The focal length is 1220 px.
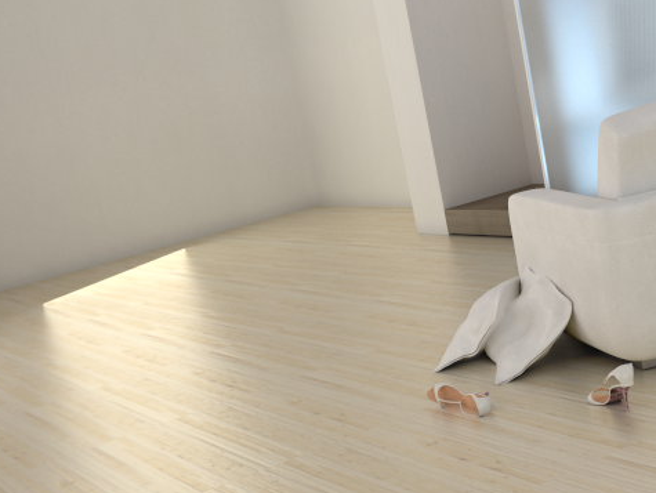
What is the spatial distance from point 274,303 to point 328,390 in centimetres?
199

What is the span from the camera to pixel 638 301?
12.8 ft

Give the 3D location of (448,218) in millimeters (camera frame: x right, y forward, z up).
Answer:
(741, 7556, 169)

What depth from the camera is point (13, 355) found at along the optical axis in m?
6.61

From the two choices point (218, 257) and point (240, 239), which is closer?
point (218, 257)

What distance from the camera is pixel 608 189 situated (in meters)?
4.04

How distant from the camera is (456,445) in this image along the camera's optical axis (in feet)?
12.1

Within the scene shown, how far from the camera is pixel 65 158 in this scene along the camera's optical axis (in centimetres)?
949

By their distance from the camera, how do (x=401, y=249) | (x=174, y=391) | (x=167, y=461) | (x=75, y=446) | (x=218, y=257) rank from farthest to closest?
(x=218, y=257), (x=401, y=249), (x=174, y=391), (x=75, y=446), (x=167, y=461)

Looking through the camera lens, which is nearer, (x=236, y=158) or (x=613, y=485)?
(x=613, y=485)

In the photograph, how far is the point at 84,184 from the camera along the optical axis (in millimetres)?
9571

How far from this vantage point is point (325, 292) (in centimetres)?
658

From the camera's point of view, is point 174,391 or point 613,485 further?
point 174,391

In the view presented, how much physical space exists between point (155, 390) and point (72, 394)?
1.53ft

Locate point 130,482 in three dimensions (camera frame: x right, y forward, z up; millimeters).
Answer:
(-646, 3988, -773)

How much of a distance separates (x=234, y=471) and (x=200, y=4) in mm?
6709

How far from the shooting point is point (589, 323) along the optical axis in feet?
13.5

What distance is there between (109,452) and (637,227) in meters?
2.01

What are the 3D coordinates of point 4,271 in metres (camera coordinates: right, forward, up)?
(-2.43, 9.29, -0.19)

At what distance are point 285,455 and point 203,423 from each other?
0.66m

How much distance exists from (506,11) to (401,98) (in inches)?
33.6

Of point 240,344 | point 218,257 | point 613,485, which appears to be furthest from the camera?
point 218,257

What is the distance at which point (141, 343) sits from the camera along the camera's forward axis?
20.4ft
